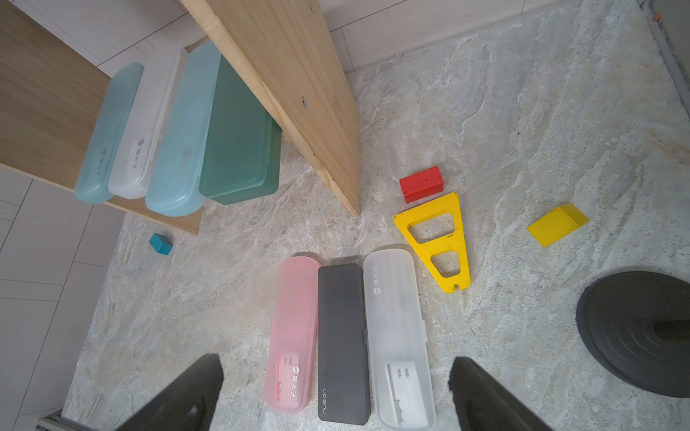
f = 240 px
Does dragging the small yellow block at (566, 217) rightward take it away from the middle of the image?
yes
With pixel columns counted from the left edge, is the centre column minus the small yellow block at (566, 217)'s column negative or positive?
negative
